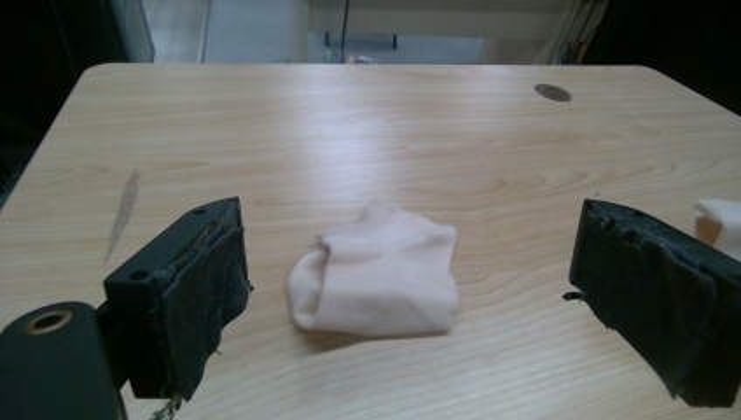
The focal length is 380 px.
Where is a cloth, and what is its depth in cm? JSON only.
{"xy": [371, 284], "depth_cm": 21.1}
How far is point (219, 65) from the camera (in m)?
0.436
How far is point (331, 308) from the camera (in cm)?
19.8
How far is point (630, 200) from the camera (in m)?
0.344
